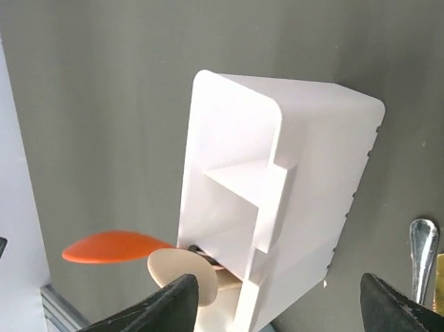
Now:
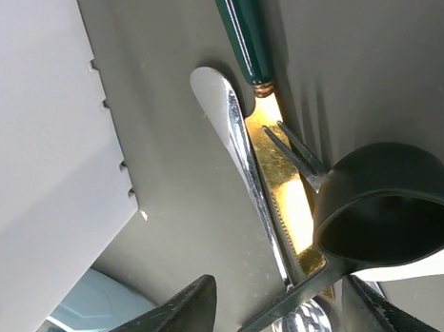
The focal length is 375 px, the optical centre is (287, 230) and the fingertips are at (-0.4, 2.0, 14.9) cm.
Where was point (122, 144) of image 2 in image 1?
[340, 238]
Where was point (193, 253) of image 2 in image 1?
[344, 320]
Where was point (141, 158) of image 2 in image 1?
[347, 250]
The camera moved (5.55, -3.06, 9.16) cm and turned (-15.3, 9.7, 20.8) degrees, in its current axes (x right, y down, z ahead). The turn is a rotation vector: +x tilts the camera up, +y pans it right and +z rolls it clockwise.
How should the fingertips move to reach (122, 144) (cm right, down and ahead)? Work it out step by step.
Match in image 1: (340, 238)
Lens distortion: small
With the camera's turn undone = (340, 238) rotated by (15.3, -9.7, -20.8) degrees = (259, 130)
Shift in x = 259 − 122 = 137 px
Pixels from centre = 259 − 287 = -28 px
Depth = (focal length × move right − pixels from centre × move ahead) / shift = (375 × 5.55 − (-28) × 9.16) / 137 = (2081.25 − (-256.48)) / 137 = 2337.73 / 137 = 17.1 cm
Right of the camera = (x − centre x) × depth / focal length = (122 − 287) × 17.1 / 375 = -7.5 cm
Down from the camera = (y − centre y) × depth / focal length = (144 − 230) × 17.1 / 375 = -3.9 cm
From the fingertips = (right, down, depth) − fingertips = (-7.5, -3.9, 17.1) − (-0.4, 2.0, 14.9) = (-7.1, -5.9, 2.2) cm
Between the fingers? no
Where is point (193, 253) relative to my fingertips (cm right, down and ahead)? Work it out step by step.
Match in image 1: (344, 320)
Lens distortion: small
With the camera's turn undone = (344, 320) rotated by (15.3, -9.7, -20.8) degrees = (290, 206)
Shift in x = 290 − 193 = 97 px
Pixels from centre = 290 − 287 = 3 px
Depth = (focal length × move right − pixels from centre × move ahead) / shift = (375 × 5.55 − 3 × 9.16) / 97 = (2081.25 − 27.48) / 97 = 2053.77 / 97 = 21.2 cm
Right of the camera = (x − centre x) × depth / focal length = (193 − 287) × 21.2 / 375 = -5.3 cm
Down from the camera = (y − centre y) × depth / focal length = (253 − 230) × 21.2 / 375 = 1.3 cm
From the fingertips = (right, down, depth) − fingertips = (-5.3, 1.3, 21.2) − (-0.4, 2.0, 14.9) = (-4.9, -0.7, 6.3) cm
Between the fingers? no
